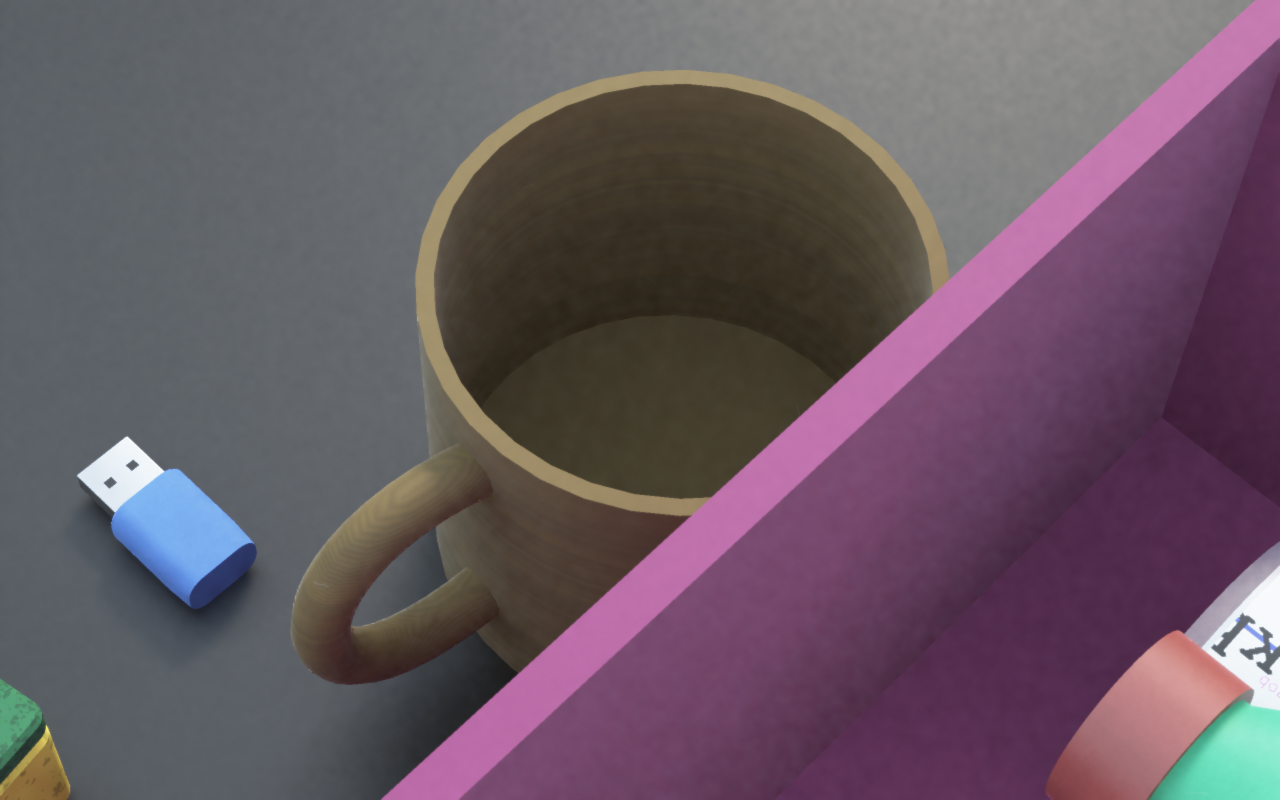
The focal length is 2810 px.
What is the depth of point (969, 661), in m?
0.504
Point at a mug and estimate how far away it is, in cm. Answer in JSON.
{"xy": [616, 348], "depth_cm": 53.6}
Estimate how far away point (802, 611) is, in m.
0.429
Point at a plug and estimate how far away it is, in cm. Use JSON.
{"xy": [168, 524], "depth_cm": 50.7}
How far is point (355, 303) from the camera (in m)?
0.545
